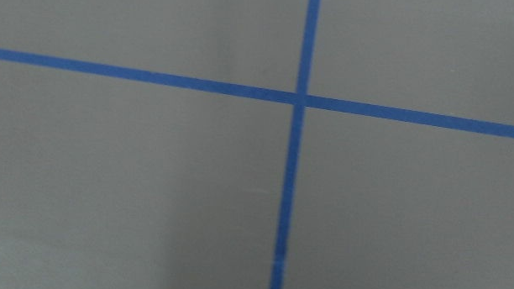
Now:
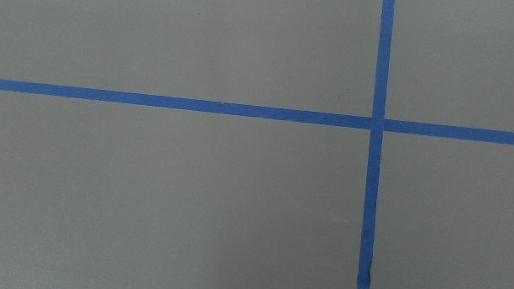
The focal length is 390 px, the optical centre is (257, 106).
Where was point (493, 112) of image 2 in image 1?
[412, 92]
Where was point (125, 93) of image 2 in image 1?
[60, 60]
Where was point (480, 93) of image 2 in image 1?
[401, 73]
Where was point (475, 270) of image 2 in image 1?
[385, 245]
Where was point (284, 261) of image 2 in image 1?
[203, 228]
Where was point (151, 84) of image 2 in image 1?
[85, 52]
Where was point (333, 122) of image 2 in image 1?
[259, 96]
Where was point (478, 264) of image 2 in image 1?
[388, 238]
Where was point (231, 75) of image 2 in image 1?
[163, 46]
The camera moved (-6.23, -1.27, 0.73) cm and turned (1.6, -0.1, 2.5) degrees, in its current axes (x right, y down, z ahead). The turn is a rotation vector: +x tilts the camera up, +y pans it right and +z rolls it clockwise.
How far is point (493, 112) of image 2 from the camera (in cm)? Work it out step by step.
Match in image 1: (412, 92)
Lens distortion: small
Without the rotation = (412, 92) rotated by (-1.6, 0.1, -2.5) degrees = (412, 96)
Disparity in x = 412 − 493 = -81 px
Pixels from centre = 412 − 257 = 155 px
Depth = (focal length × move right − pixels from centre × move ahead) ÷ disparity = (390 × (-6.23) − 155 × 0.73) ÷ (-81) = (-2429.7 − 113.15) ÷ (-81) = -2542.85 ÷ (-81) = 31.4 cm
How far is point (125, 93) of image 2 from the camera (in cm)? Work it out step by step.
Match in image 1: (60, 60)
Lens distortion: small
Without the rotation = (60, 60) rotated by (-1.6, 0.1, -2.5) degrees = (60, 80)
Disparity in x = 60 − 125 = -65 px
Pixels from centre = 60 − 257 = -197 px
Depth = (focal length × move right − pixels from centre × move ahead) ÷ disparity = (390 × (-6.23) − (-197) × 0.73) ÷ (-65) = (-2429.7 − (-143.81)) ÷ (-65) = -2285.89 ÷ (-65) = 35.2 cm
